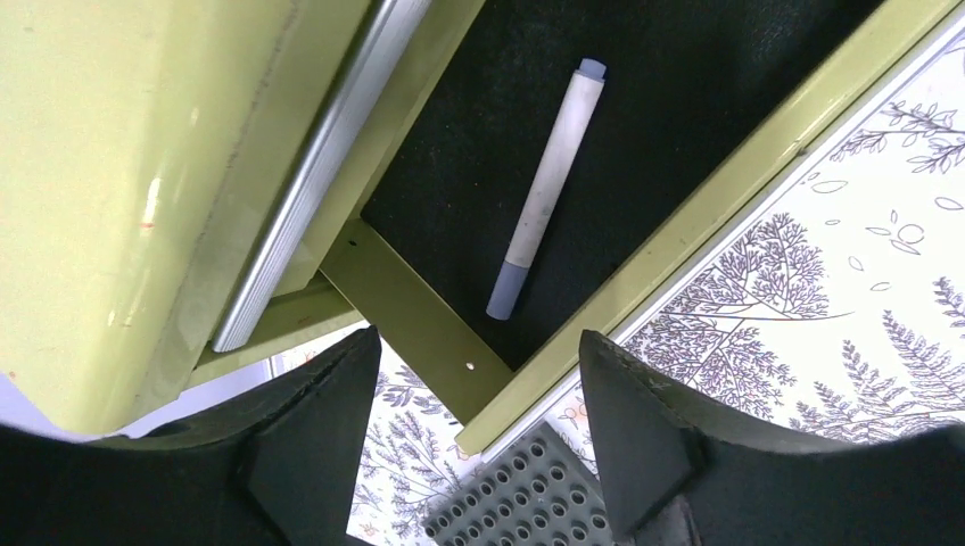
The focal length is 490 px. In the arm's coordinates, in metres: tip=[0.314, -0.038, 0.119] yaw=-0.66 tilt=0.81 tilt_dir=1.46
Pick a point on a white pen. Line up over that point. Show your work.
White pen: at (544, 188)
Spot straight below the gripper: (577, 280)
Offset right in the picture ≈ -0.012 m
Offset up in the picture ≈ 0.043 m
Picture right, in the arm's axes = (cos(yaw), sin(yaw)) = (cos(-0.66), sin(-0.66)) = (0.790, -0.613)
Picture up, in the arm's axes = (-sin(yaw), cos(yaw)) = (0.613, 0.790)
Move = offset right × picture right + offset up × picture up = -0.012 × (0.790, -0.613) + 0.043 × (0.613, 0.790) = (0.017, 0.041) m
Goal = tip + move = (0.314, -0.038) + (0.017, 0.041) = (0.331, 0.003) m
Distance to move = √(0.017² + 0.041²) = 0.044 m
Lined up before moving (within 0.02 m)? 0.044 ≥ 0.02, so no
